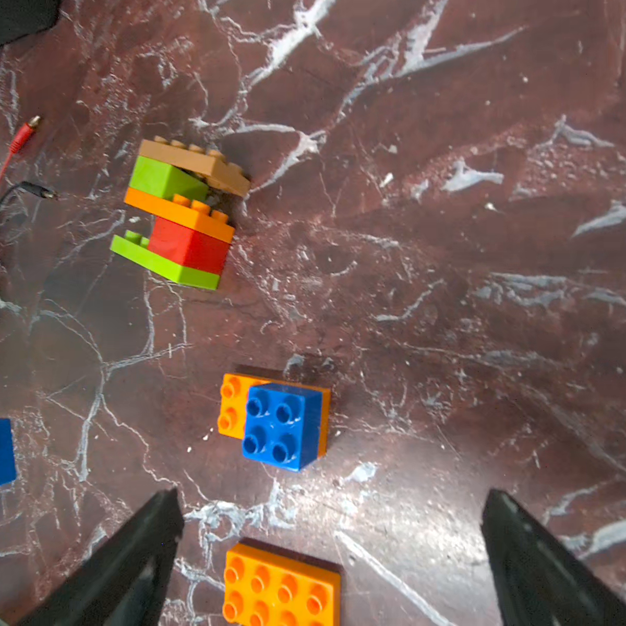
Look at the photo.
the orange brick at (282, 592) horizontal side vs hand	Left.
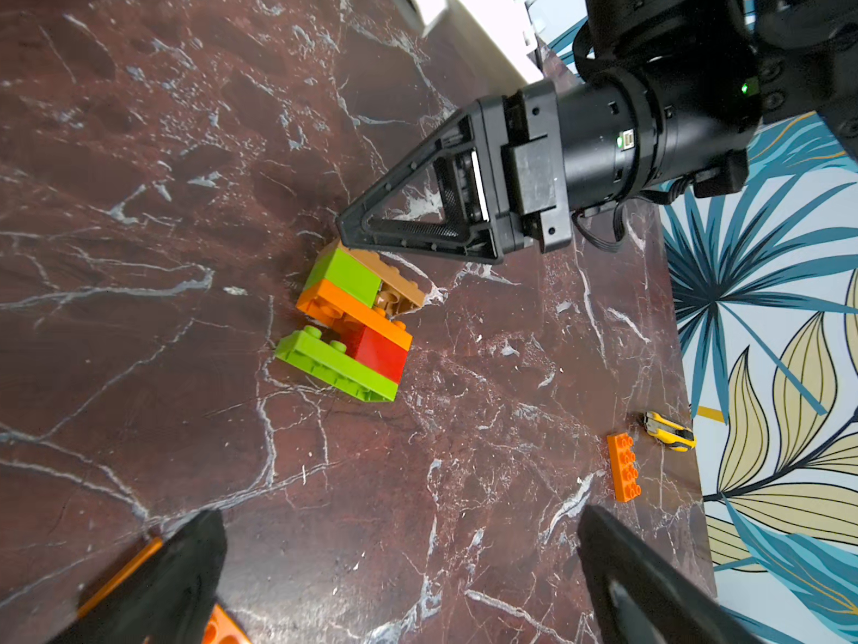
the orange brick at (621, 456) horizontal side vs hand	Right.
